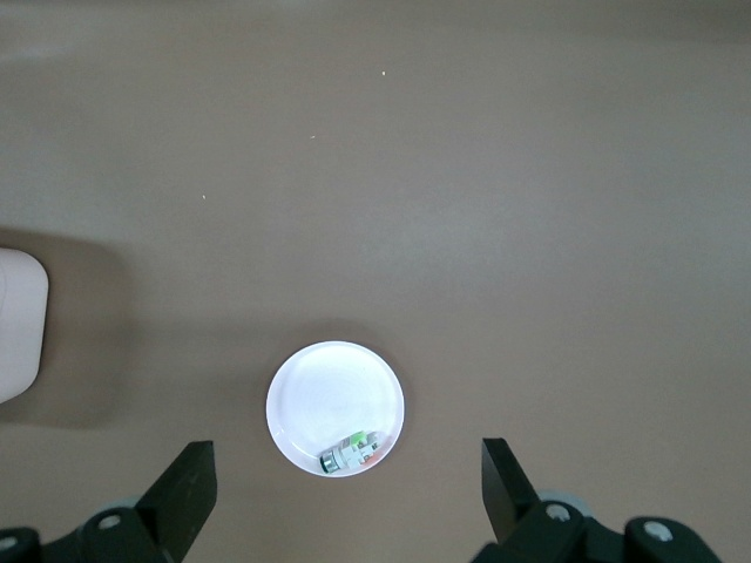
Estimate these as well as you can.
The white plate seen at (309, 387) — how wide is it in reality? 0.186 meters
Report the depth value at the white plate seen at (309, 387). 0.619 meters
What distance separates the white lidded box seen at (18, 334) from the camera? 0.542 meters
